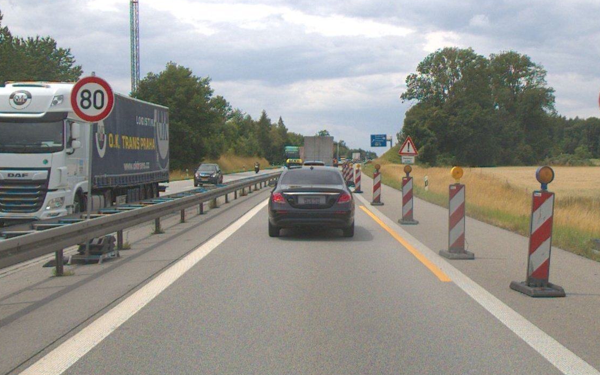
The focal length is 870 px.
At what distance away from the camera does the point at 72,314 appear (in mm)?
9109

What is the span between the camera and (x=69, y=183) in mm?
24801

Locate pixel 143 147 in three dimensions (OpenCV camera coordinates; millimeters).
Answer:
(-6107, -1513, 34224)

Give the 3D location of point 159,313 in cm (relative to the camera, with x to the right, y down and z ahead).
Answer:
(-143, 122, 896)

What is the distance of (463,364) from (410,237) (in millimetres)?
11688

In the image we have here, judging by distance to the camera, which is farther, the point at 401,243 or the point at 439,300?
the point at 401,243

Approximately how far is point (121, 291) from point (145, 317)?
1.86m

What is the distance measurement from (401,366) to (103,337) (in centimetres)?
273

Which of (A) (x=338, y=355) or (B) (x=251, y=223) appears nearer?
(A) (x=338, y=355)

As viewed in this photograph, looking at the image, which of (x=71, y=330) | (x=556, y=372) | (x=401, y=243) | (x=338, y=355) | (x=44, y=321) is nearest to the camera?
(x=556, y=372)

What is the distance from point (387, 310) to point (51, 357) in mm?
3649

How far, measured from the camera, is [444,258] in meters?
14.3

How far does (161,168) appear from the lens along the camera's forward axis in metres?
37.7

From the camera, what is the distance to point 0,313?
9.80 metres

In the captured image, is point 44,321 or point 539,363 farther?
point 44,321

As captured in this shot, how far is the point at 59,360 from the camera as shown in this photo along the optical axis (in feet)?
22.3

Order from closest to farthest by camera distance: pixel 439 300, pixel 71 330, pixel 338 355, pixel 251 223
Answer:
pixel 338 355
pixel 71 330
pixel 439 300
pixel 251 223

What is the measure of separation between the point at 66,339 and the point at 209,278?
4.11 meters

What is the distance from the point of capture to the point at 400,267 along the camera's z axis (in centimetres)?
1299

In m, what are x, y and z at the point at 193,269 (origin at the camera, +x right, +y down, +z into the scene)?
(-1.56, 1.14, 12.83)

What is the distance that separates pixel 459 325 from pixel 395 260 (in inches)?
223

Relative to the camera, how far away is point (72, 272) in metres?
13.3

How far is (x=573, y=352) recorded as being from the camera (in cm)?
704
